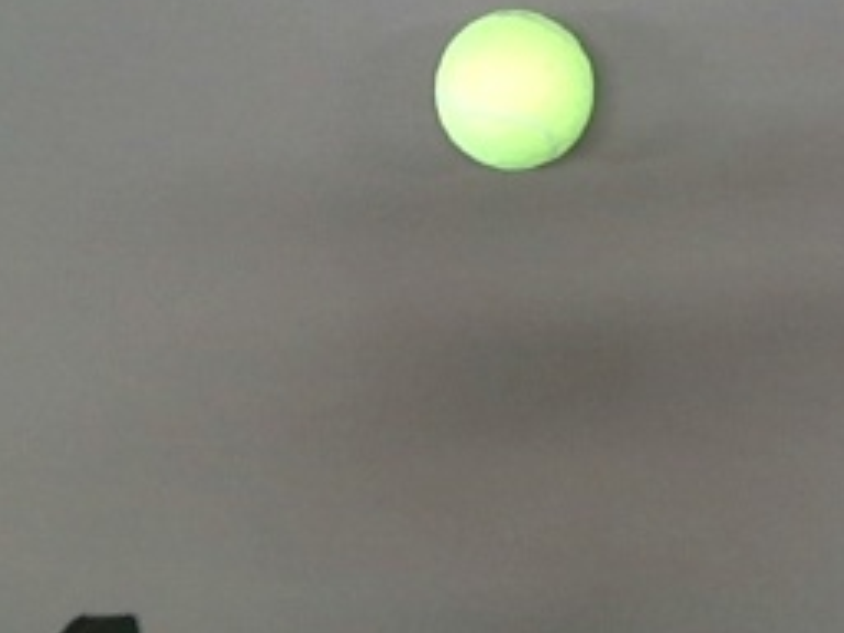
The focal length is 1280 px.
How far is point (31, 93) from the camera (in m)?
0.574
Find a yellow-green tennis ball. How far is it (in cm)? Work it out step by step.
Location: (515, 74)
Endpoints: (514, 11), (514, 169)
Span in pixels = 169 - 11 = 158 px
Real span ≈ 6.5 cm
Distance from the camera = focal length × real span / span in pixels = 1280 × 6.5 / 158 = 52.7 cm
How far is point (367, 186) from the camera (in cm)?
57.9
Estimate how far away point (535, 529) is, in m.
0.611
